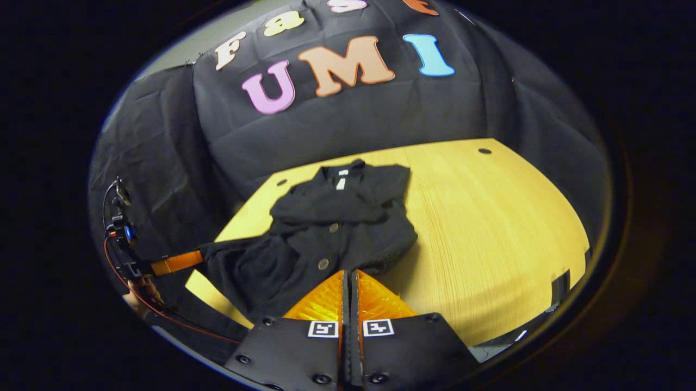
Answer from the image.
**What's the z-distance of the spot at [279, 155] from the camera? Use millimetres. A rough figure will do.**
869 mm.

**What's the z-distance of the spot at [354, 154] from the camera? Use millimetres. A rough figure will do.**
803 mm.

**What's the z-distance of the spot at [461, 313] from the camera? Use millimetres. A rough figure will do.**
167 mm.

**What's the z-distance of the spot at [327, 94] from the camera? Use millimetres. A rough figure will do.**
608 mm.

**What's the z-distance of the spot at [312, 144] from the camera? Use millimetres. A rough figure will do.**
796 mm.

**What's the z-distance of the spot at [458, 238] from the camera? Use millimetres. A rough figure will do.**
272 mm.

